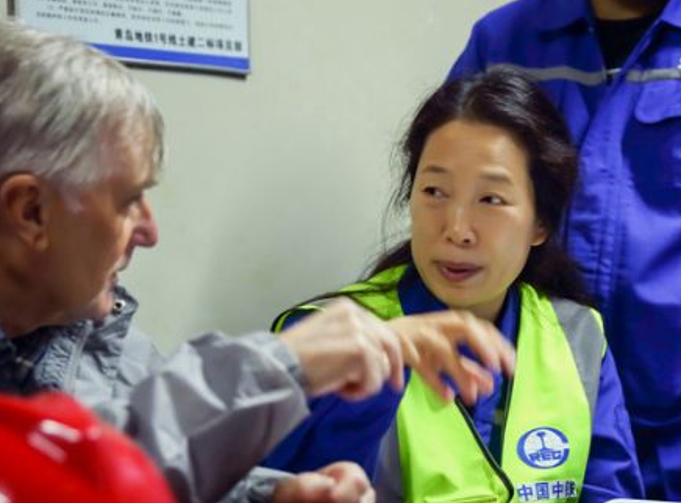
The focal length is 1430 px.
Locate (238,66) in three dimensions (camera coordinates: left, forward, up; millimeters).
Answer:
(171, 2389, 309)

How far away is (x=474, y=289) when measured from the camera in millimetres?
2049

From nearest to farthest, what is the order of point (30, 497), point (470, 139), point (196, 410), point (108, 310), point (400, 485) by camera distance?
point (30, 497) < point (196, 410) < point (108, 310) < point (400, 485) < point (470, 139)

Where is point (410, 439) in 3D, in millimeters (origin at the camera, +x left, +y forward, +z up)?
(-87, 1794, -236)

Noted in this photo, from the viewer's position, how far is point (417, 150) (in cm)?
226

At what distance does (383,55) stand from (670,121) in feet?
1.90

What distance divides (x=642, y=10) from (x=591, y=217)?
40 centimetres

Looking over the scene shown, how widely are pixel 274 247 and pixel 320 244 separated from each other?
0.39 feet

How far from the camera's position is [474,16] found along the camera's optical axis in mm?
2815

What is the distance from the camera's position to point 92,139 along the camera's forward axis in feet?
3.86

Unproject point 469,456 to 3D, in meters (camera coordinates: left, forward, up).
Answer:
(-0.16, 1.80, -0.26)

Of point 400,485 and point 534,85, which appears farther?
point 534,85

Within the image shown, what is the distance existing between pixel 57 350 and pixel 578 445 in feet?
2.76

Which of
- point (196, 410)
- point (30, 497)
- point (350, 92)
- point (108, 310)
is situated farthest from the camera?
point (350, 92)

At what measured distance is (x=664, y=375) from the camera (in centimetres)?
231

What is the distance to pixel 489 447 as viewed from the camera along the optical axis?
1.90 metres

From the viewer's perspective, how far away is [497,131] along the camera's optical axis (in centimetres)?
214

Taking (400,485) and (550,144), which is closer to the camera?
(400,485)

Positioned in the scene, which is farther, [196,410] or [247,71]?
[247,71]

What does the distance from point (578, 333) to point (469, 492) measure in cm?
42

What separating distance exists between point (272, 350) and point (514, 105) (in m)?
1.21

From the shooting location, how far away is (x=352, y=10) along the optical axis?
2589 mm

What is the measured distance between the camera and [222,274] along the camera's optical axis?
2.40 m
